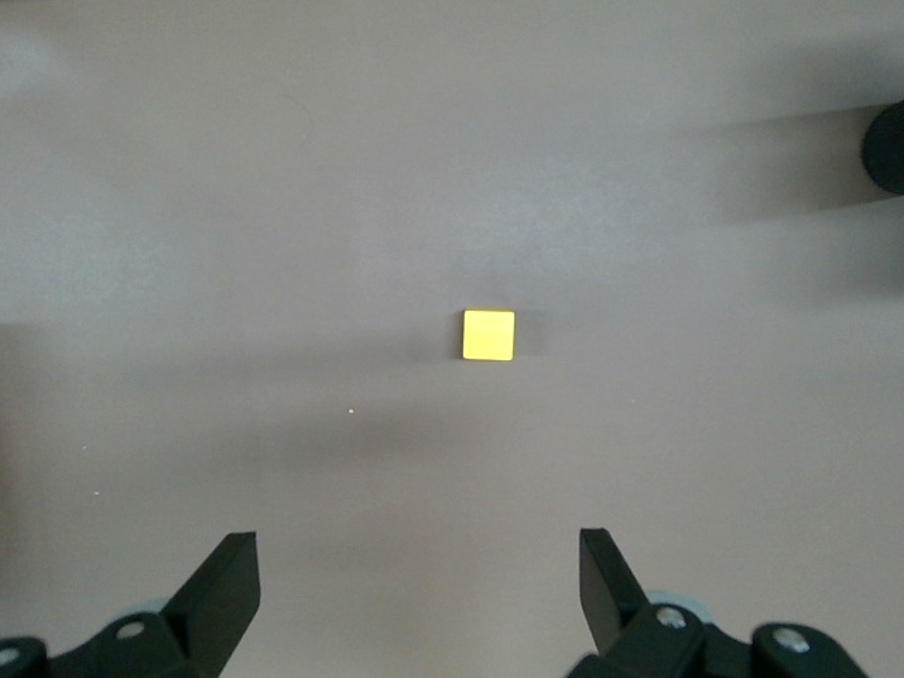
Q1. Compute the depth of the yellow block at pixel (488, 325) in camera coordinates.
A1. About 56.3 centimetres.

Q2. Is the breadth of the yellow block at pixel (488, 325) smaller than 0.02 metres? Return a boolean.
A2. False

